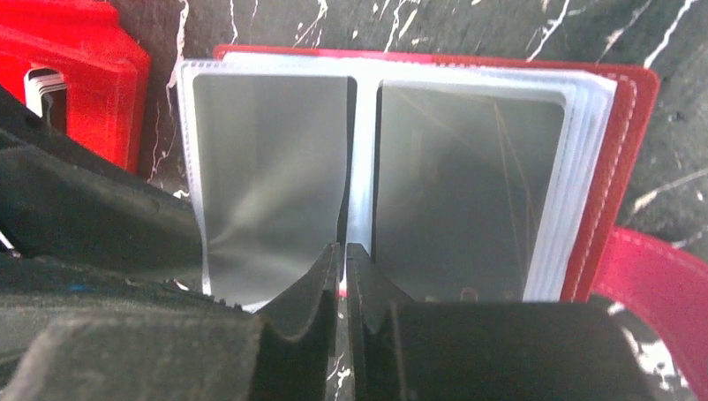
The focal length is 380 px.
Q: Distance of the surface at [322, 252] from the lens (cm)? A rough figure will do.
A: Depth: 14 cm.
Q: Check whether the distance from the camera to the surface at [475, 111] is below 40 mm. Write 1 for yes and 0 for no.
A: 0
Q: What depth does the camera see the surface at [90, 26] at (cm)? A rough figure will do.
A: I'd estimate 19 cm.
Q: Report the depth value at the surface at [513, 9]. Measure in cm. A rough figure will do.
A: Close to 10 cm.
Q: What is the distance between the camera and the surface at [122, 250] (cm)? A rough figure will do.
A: Somewhere near 13 cm.
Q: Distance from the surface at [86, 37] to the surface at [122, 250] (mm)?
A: 126 mm
